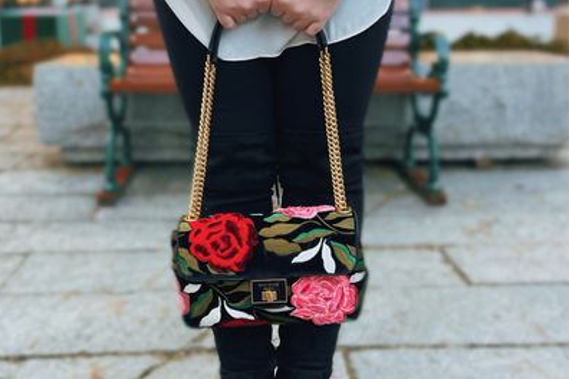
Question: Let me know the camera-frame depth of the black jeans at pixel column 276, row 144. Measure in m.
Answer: approximately 1.79 m

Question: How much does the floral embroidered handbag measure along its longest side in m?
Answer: approximately 0.44 m

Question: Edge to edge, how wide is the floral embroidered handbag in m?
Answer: approximately 0.27 m

